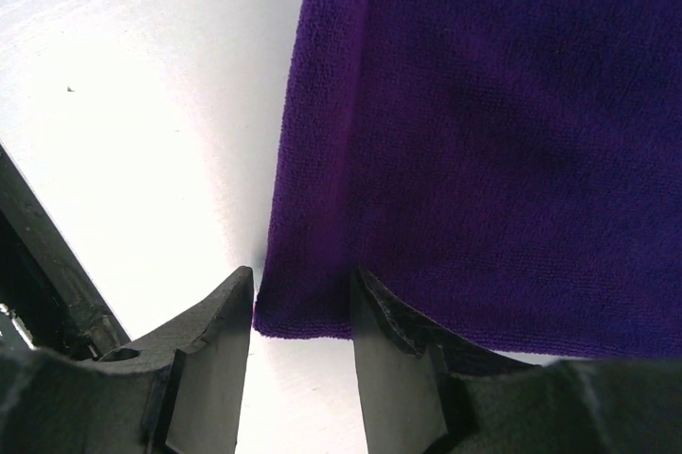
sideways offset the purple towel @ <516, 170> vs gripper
0.075 m to the right

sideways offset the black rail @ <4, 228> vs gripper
0.111 m to the left

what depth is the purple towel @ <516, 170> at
about 0.142 m

